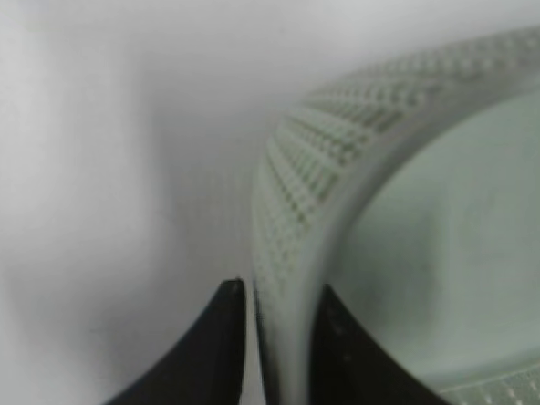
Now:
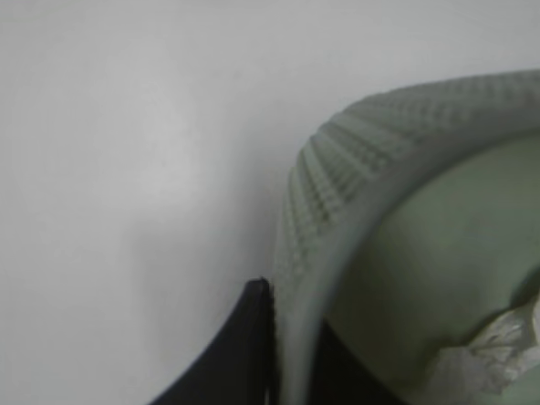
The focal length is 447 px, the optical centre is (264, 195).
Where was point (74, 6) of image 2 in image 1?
out of view
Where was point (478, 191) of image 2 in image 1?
out of view
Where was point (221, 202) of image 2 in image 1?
[132, 107]
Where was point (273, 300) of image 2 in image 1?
on the gripper
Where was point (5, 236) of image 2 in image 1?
out of view
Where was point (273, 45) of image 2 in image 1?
out of view
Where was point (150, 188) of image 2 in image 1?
out of view
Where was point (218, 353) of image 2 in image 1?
on the gripper
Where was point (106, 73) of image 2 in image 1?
out of view
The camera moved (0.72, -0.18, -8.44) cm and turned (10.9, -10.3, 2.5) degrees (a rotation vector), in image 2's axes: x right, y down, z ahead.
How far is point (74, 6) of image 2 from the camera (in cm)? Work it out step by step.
Match in image 1: out of view, so can't triangulate
Estimated depth ≈ 18.7 cm
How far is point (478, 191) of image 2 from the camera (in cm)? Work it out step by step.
Match in image 1: out of view, so can't triangulate
Estimated depth ≈ 15.6 cm
